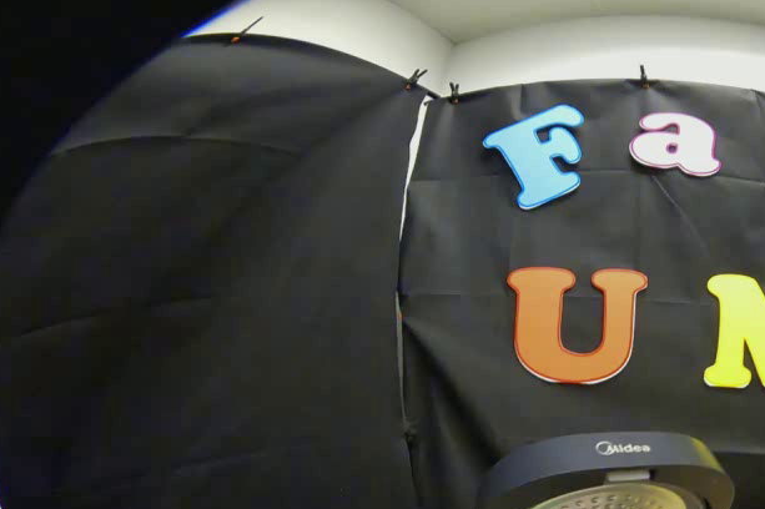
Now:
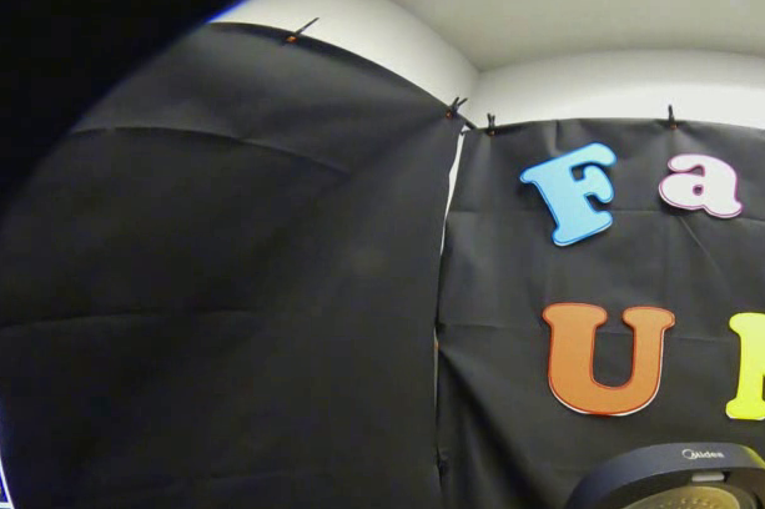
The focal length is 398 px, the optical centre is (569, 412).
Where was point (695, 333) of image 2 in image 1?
[671, 296]
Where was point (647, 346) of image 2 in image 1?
[618, 310]
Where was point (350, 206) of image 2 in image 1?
[303, 185]
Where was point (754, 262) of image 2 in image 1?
[734, 222]
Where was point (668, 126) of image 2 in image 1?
[640, 86]
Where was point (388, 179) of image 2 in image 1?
[344, 154]
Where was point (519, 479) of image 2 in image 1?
[489, 452]
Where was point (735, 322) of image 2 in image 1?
[714, 284]
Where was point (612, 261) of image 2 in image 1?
[580, 223]
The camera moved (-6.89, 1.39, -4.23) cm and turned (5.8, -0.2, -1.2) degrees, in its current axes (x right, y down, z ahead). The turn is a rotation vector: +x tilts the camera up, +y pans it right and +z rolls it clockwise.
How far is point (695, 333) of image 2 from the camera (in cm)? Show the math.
Same point in image 1: (671, 296)
Lens distortion: too large to triangulate
Depth ≈ 89.3 cm
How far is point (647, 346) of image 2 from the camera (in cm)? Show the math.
Same point in image 1: (618, 310)
Lens distortion: too large to triangulate
Depth ≈ 91.0 cm
